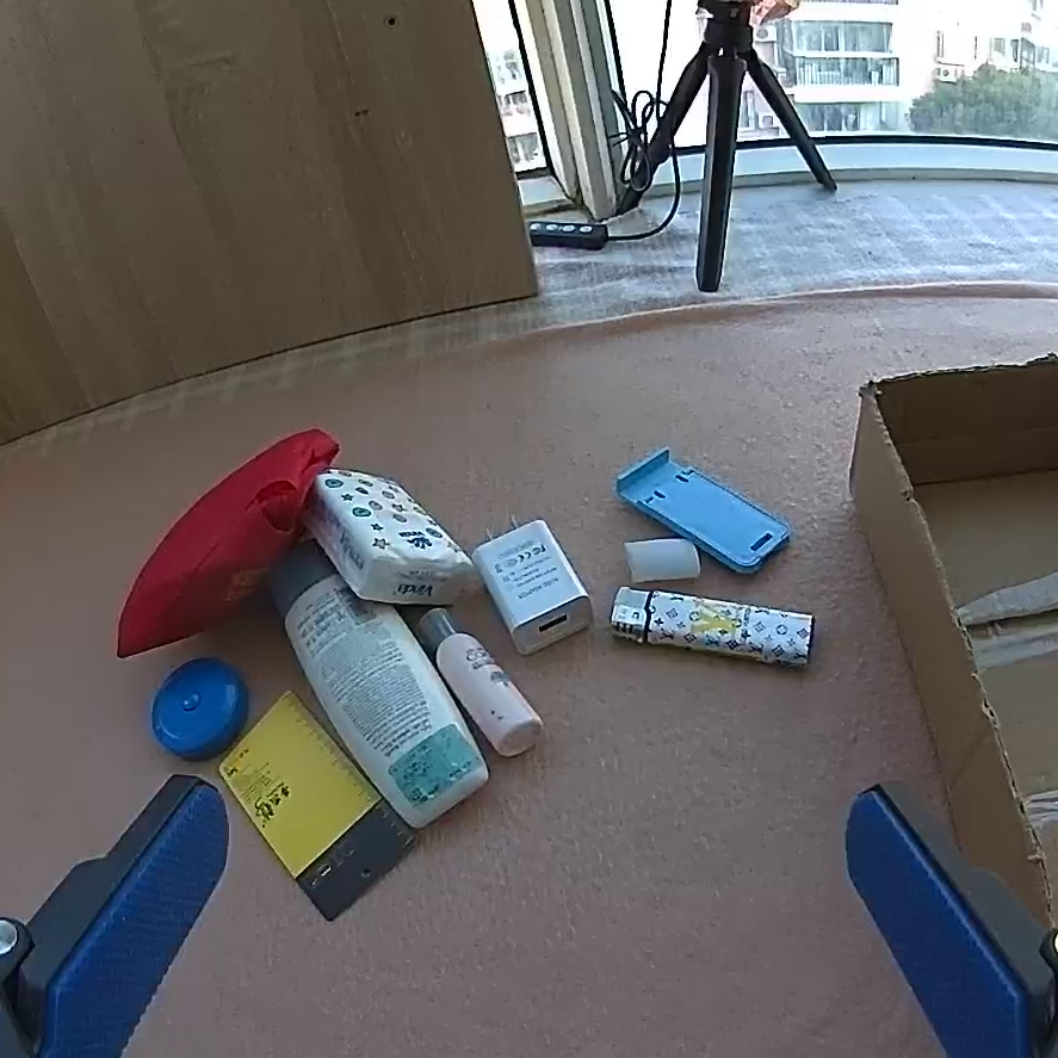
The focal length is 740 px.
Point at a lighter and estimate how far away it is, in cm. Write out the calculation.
Location: (712, 630)
Edges: (612, 610), (811, 642)
Apparent size = √((811 − 612)² + (642 − 610)²) = 202 px
Real size ≈ 8.1 cm
Distance from the camera = focal length × real size ÷ apparent size = 740 × 8.1 ÷ 202 = 29.7 cm
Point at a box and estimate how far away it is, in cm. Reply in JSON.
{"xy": [913, 508], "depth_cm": 23.0}
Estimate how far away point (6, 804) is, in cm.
30.7
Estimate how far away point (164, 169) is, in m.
0.399
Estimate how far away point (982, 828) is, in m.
0.192
